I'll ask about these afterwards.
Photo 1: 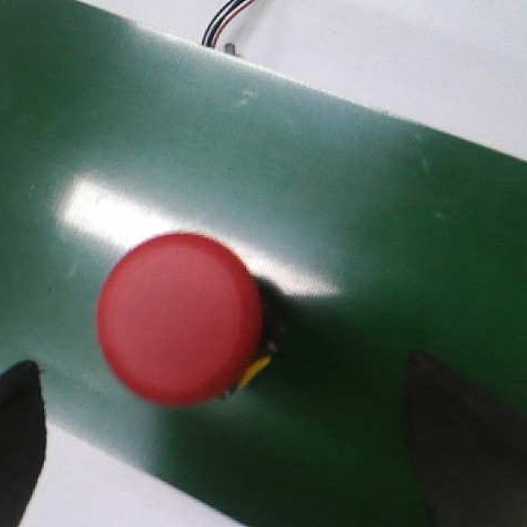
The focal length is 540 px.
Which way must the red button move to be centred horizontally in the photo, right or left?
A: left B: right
B
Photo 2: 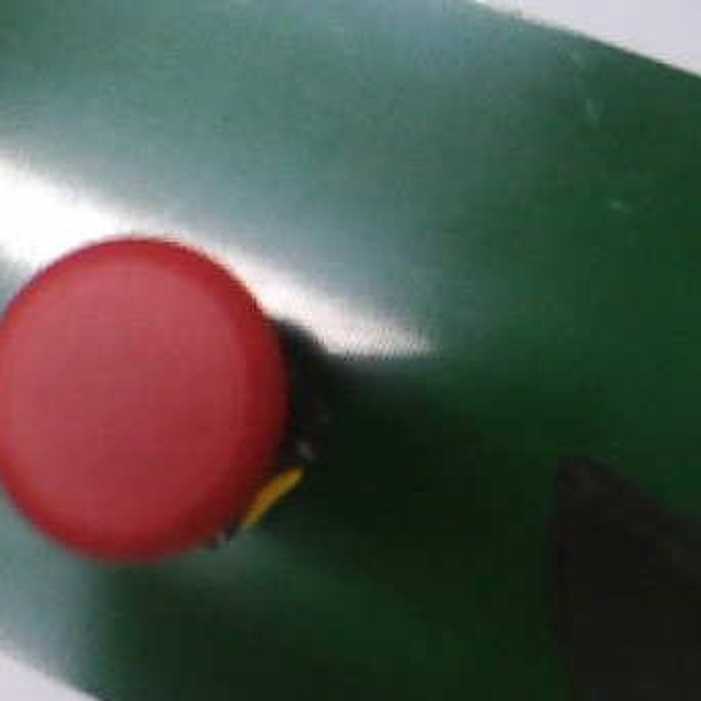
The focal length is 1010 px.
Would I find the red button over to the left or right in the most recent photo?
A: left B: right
A
